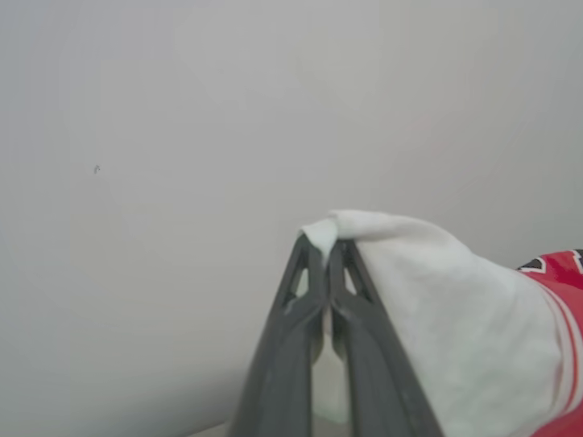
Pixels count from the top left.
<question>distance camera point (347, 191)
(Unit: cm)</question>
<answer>53 centimetres, roughly.</answer>
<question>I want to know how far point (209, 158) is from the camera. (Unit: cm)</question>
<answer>About 46 centimetres.</answer>
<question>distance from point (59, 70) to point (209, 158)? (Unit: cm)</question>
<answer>It comes to 17 centimetres.</answer>
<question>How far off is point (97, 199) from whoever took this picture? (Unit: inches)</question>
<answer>It's 18 inches away.</answer>
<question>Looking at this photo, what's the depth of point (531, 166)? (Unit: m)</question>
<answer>Around 0.59 metres.</answer>
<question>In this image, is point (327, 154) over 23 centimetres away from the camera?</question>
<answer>yes</answer>
